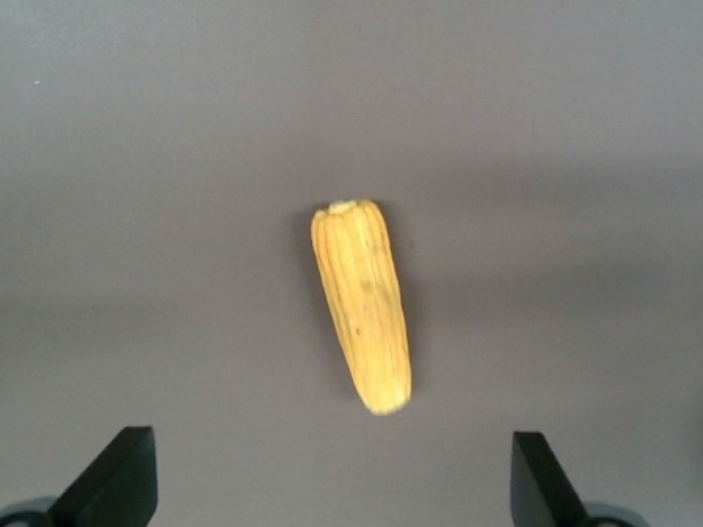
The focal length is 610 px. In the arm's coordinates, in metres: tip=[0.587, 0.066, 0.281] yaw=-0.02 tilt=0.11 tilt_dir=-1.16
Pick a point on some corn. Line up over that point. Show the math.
Corn: pixel (349, 231)
Going straight down, the gripper lands at: (341, 239)
Gap right in the picture ≈ 0.005 m
Gap up in the picture ≈ 0.005 m
Picture right, in the arm's axes = (cos(yaw), sin(yaw)) = (cos(-0.02), sin(-0.02)) = (1.000, -0.020)
Picture up, in the arm's axes = (-sin(yaw), cos(yaw)) = (0.020, 1.000)
Move = gap right × picture right + gap up × picture up = 0.005 × (1.000, -0.020) + 0.005 × (0.020, 1.000) = (0.005, 0.005) m
Goal = tip + move = (0.587, 0.066) + (0.005, 0.005) = (0.592, 0.071) m
Distance to move = √(0.005² + 0.005²) = 0.007 m
Lined up before moving (within 0.02 m)? 0.007 < 0.02, so yes
